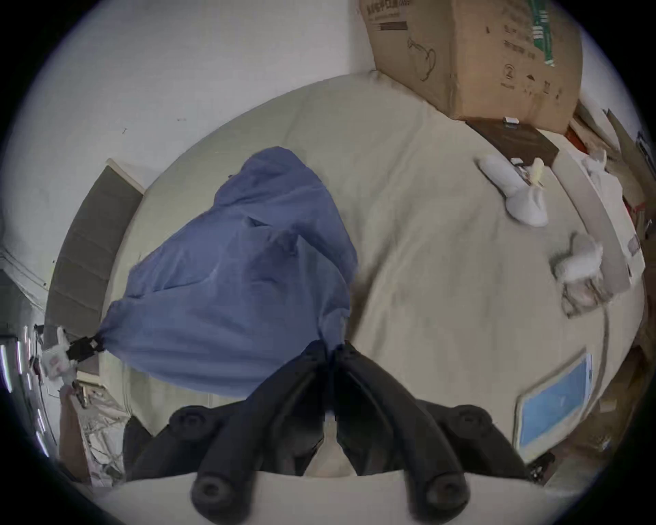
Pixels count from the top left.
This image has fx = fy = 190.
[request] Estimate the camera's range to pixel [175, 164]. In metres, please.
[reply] 0.713 metres
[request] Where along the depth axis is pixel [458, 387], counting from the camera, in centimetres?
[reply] 13.5 centimetres
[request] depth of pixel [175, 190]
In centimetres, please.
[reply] 50.7 centimetres
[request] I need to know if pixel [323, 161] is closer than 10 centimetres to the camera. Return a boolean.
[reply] false
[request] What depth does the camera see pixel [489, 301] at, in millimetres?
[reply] 155 millimetres
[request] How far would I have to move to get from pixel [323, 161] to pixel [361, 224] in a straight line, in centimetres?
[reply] 15.2 centimetres
